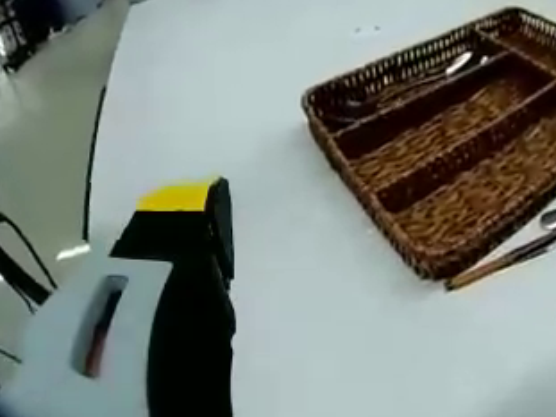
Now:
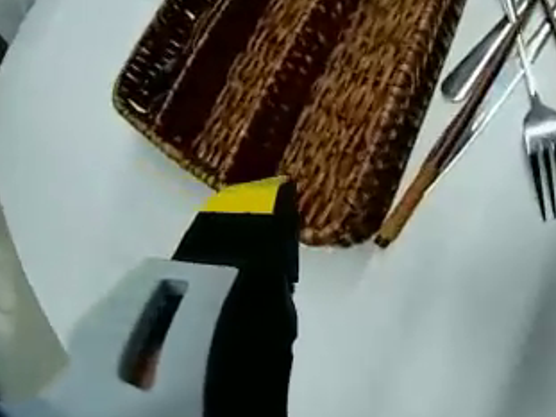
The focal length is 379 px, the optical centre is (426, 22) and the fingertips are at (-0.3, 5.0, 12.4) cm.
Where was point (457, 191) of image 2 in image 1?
[517, 281]
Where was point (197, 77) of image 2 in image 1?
[379, 125]
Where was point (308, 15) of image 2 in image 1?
[478, 132]
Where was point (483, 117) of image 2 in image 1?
out of view
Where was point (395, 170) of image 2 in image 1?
[485, 249]
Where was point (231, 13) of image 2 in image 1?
[423, 101]
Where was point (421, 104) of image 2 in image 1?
[523, 220]
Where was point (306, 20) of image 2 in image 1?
[475, 135]
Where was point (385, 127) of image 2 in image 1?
[493, 222]
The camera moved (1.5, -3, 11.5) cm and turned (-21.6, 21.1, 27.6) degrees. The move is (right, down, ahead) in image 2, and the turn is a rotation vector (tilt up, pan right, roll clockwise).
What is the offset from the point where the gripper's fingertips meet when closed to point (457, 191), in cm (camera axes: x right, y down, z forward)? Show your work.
Match in image 1: (517, 281)
Lens distortion: too large to triangulate
Depth by eye ≈ 20.7 cm
Right of the camera ≈ 1.8 cm
Down from the camera ≈ 10.0 cm
Offset = (right, down, depth) - fingertips = (1.8, 10.0, 20.7) - (-0.3, 5.0, 12.4) = (2.1, 5.0, 8.3) cm
Is that point where the fingertips would close? no
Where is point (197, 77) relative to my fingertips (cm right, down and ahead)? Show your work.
Match in image 1: (379, 125)
Lens distortion: too large to triangulate
Depth by eye ≈ 25.4 cm
Right of the camera ≈ -17.9 cm
Down from the camera ≈ 4.3 cm
Offset = (right, down, depth) - fingertips = (-17.9, 4.3, 25.4) - (-0.3, 5.0, 12.4) = (-17.6, -0.7, 13.0) cm
Is that point where the fingertips would close? no
